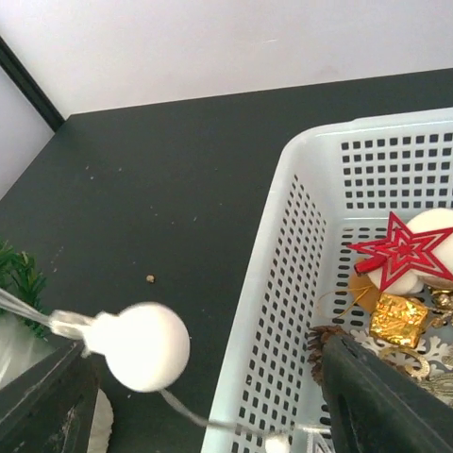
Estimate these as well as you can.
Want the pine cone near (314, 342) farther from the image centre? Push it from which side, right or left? left
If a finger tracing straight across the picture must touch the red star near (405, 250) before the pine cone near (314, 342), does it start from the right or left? right
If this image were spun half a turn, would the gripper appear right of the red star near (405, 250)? yes
